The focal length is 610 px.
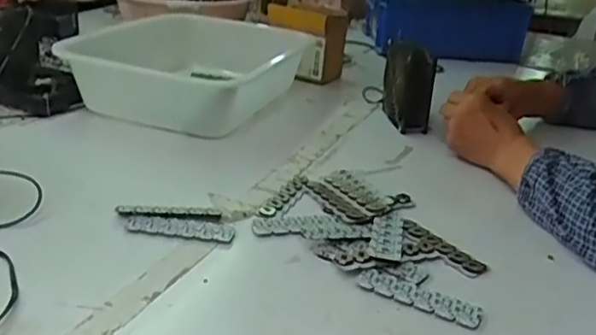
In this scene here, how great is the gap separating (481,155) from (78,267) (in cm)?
49.7

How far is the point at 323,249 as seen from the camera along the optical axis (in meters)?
0.58

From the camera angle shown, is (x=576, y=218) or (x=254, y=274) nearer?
(x=254, y=274)

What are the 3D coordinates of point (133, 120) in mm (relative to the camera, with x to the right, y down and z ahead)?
(-228, -66, 842)

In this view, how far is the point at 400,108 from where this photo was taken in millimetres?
886

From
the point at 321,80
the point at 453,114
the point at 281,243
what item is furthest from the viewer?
the point at 321,80

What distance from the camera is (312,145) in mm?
826

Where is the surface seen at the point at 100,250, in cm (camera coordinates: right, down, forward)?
(-18.4, 7.7, 56.4)

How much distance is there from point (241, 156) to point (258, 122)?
0.10 meters

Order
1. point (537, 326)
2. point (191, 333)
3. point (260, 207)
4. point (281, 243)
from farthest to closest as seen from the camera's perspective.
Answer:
1. point (260, 207)
2. point (281, 243)
3. point (537, 326)
4. point (191, 333)

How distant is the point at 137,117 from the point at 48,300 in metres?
0.38

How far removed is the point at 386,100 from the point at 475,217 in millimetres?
286

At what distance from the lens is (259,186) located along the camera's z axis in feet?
2.33

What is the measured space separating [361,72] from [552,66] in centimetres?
42.3

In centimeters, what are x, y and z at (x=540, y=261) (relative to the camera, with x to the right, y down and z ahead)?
(24.0, 9.4, 60.2)

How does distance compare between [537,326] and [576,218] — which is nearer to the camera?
[537,326]

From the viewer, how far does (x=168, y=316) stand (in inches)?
19.16

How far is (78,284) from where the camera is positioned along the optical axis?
1.697 feet

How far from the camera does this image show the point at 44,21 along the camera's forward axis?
1150 mm

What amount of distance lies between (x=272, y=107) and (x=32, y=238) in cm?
45.0

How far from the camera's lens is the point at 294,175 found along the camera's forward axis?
0.73m

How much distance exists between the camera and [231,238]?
601mm

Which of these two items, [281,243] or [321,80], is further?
[321,80]
